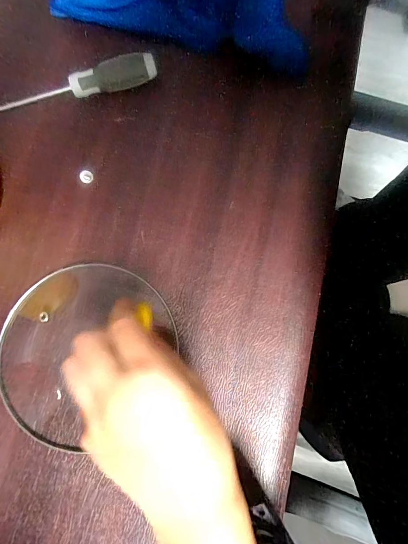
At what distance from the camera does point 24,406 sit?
28.7cm

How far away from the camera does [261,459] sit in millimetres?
275

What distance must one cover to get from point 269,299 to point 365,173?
3.542 ft

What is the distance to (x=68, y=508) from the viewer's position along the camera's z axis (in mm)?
273

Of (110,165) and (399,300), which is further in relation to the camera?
(110,165)

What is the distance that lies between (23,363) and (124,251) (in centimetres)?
13.5

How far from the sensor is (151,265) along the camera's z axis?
0.998ft

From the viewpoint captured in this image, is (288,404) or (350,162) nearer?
(288,404)

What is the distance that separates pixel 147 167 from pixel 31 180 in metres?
0.12

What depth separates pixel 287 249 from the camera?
308 mm

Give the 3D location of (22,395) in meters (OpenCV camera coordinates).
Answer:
(-0.161, 0.109, 0.289)

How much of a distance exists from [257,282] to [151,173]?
153mm

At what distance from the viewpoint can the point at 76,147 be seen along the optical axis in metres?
0.33

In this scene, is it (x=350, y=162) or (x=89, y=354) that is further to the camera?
(x=350, y=162)

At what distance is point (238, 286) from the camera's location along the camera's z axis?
0.30m

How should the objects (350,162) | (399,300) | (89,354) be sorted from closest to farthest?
(89,354)
(399,300)
(350,162)

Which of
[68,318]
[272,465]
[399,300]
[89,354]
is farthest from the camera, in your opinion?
[68,318]

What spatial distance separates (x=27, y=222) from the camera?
318 mm

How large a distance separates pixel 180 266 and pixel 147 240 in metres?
0.04

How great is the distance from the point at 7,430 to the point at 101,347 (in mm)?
172

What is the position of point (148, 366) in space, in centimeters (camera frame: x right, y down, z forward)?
(-3.1, 5.2, 18.1)

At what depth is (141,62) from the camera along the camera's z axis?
31.5 centimetres

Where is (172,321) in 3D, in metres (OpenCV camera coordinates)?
(-0.029, 0.045, 0.296)
